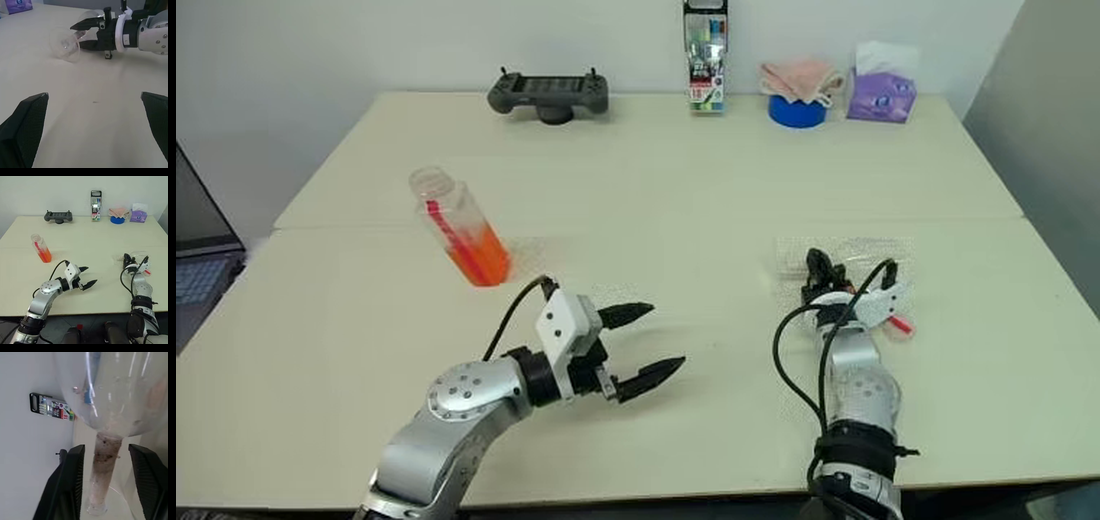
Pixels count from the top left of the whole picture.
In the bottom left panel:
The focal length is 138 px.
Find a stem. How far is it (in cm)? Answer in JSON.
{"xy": [105, 467], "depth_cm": 9.8}
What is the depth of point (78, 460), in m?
0.070
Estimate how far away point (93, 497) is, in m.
0.114
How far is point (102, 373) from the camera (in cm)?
7.2
